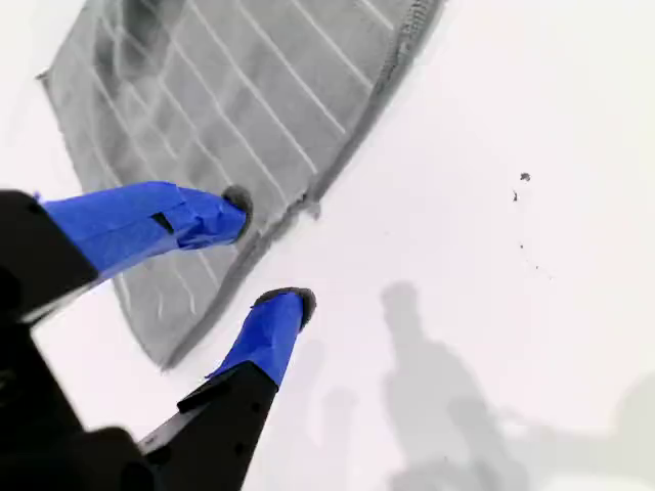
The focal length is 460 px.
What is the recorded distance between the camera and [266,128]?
0.254 metres

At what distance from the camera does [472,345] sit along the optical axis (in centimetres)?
19.1

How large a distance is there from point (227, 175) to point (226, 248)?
0.142ft

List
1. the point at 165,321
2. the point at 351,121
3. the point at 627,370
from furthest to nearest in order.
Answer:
the point at 165,321, the point at 351,121, the point at 627,370

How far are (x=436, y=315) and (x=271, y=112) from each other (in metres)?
0.139

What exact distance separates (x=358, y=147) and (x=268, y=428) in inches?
6.42

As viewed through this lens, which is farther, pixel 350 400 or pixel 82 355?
pixel 82 355

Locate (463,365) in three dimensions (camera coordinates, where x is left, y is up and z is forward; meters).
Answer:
(-0.055, -0.050, 0.193)

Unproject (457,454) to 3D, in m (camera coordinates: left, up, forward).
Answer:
(-0.054, -0.089, 0.197)

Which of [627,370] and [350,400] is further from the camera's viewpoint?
[350,400]

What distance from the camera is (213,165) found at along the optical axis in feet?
0.929

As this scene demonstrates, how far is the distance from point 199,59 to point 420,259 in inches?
7.62

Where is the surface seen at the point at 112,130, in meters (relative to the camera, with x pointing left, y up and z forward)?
(0.171, 0.089, 0.361)

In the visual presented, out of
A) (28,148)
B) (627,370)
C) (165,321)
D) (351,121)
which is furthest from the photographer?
(28,148)

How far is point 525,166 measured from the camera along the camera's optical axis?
0.176 metres

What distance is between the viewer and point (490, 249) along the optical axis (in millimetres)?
185

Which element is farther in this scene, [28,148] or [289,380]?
[28,148]

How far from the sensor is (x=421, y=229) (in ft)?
0.665

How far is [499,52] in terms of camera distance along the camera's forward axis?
0.182 meters

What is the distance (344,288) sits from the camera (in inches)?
8.98

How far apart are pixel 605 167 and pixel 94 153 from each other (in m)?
0.365

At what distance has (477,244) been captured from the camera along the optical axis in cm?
18.8

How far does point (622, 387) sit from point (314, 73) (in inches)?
7.39
